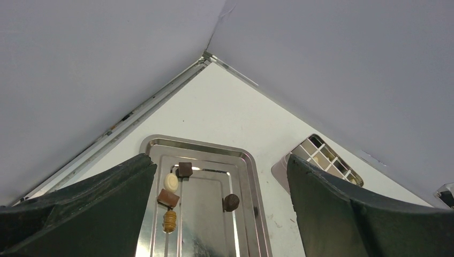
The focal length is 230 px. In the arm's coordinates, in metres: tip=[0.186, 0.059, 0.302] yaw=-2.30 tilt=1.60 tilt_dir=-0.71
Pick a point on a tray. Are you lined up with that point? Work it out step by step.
Tray: at (213, 233)
Where the gripper would land if lowered straight down: below the image
Offset right in the image ≈ 0.105 m
Offset up in the image ≈ 0.052 m
Image right, in the arm's axes = (cos(yaw), sin(yaw)) = (cos(-2.30), sin(-2.30)) = (-0.666, -0.746)
Image up, in the arm's axes = (-sin(yaw), cos(yaw)) = (0.746, -0.666)
Move = offset right × image right + offset up × image up = 0.105 × (-0.666, -0.746) + 0.052 × (0.746, -0.666) = (-0.031, -0.113) m
Goal = tip + move = (0.186, 0.059) + (-0.031, -0.113) = (0.155, -0.054) m
Length of the move = √((-0.031)² + (-0.113)²) = 0.117 m
Lined up (within 0.02 m)? 0.117 ≥ 0.02, so no
